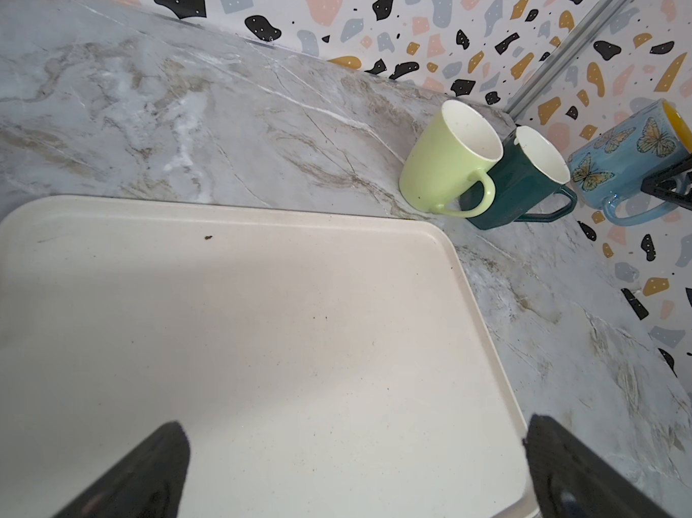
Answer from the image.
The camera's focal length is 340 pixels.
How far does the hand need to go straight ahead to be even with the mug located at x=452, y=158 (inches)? Roughly 11.3 in.
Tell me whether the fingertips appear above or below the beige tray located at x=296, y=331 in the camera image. In the camera image, the fingertips are below the beige tray located at x=296, y=331.
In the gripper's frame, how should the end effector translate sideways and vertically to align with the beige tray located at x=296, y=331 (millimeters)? You'd move 50 mm left and 91 mm down.
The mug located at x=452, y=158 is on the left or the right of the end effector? My answer: right.
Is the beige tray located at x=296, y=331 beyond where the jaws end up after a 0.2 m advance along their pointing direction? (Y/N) N
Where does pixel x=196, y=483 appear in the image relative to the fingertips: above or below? In the image, pixel x=196, y=483 is below the fingertips.
